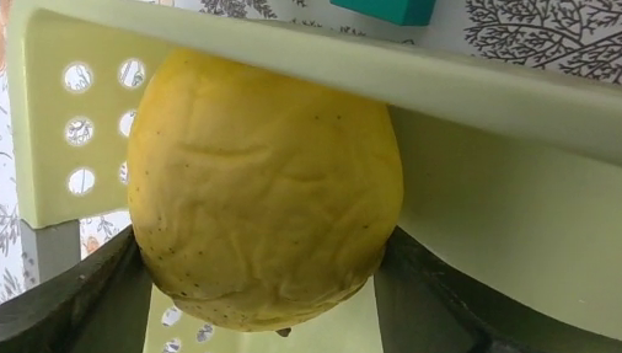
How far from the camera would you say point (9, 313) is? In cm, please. 8.2
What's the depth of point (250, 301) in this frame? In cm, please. 11.4
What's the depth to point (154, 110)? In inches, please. 4.4
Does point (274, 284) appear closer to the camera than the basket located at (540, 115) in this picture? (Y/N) N
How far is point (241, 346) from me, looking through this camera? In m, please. 0.217
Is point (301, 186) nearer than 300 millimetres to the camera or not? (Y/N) Y
